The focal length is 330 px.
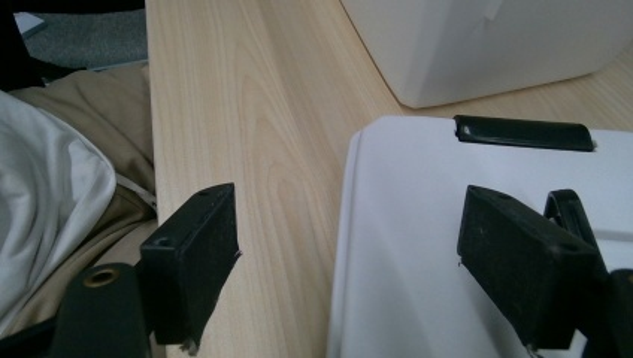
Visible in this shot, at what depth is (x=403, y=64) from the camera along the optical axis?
0.631ft

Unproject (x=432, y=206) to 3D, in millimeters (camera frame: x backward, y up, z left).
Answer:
(-150, -13, -54)

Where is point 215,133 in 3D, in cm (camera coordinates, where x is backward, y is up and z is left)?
(-20.9, 2.9, 6.5)

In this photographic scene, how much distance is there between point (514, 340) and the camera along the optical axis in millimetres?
113

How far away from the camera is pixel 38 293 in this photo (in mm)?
226

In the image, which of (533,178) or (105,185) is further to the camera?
(105,185)

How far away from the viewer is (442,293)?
130 mm

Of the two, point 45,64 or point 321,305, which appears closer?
point 321,305

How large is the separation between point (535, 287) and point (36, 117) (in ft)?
1.23

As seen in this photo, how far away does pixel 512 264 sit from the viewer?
7.7 cm

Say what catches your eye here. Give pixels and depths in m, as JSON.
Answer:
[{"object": "black latch", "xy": [523, 133], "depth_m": 0.168}, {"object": "white lid", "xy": [403, 246], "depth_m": 0.140}]

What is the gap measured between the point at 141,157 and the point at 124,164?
16 mm

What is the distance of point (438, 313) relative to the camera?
12.6 centimetres

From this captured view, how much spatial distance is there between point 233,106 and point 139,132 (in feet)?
0.51

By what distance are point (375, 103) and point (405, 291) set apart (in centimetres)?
13.3

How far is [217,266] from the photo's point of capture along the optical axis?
0.266 feet

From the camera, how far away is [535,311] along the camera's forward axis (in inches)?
2.75

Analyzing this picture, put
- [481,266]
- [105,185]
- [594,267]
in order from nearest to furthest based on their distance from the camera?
1. [594,267]
2. [481,266]
3. [105,185]
